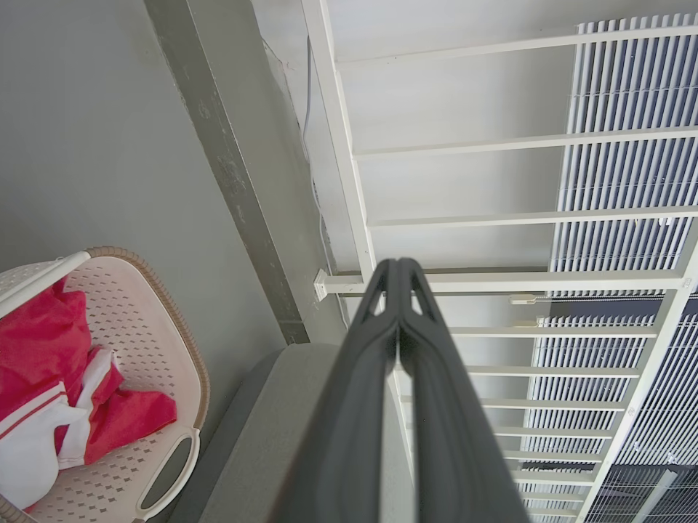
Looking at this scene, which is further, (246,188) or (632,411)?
(632,411)

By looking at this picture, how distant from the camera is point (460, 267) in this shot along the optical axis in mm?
1143

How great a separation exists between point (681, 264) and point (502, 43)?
719mm

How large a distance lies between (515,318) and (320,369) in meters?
0.726

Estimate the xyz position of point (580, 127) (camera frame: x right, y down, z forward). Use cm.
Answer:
(49.6, -28.9, 70.0)

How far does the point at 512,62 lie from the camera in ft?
2.657

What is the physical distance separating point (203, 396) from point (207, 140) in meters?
0.467

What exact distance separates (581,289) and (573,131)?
1.399 ft

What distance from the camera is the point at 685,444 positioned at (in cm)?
122.1

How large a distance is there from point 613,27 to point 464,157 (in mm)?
436

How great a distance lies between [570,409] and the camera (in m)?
1.168

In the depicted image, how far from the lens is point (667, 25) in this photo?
57.0 cm

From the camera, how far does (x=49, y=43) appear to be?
0.441 m

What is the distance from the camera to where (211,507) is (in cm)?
54.6

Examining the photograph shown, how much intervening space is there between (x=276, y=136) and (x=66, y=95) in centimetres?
43.3

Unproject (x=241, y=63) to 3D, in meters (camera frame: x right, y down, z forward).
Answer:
(-0.216, -0.397, 0.711)

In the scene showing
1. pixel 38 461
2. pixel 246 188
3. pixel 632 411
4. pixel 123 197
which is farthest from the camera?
pixel 632 411

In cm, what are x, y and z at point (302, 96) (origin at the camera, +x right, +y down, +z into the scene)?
(-12.3, -43.6, 93.1)

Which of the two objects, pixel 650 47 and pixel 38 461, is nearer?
pixel 38 461

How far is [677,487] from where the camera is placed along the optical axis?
138.2 cm

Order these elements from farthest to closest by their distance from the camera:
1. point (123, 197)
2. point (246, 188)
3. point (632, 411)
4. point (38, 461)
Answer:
point (632, 411)
point (246, 188)
point (123, 197)
point (38, 461)

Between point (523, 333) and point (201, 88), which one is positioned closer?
point (201, 88)

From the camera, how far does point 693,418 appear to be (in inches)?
44.90
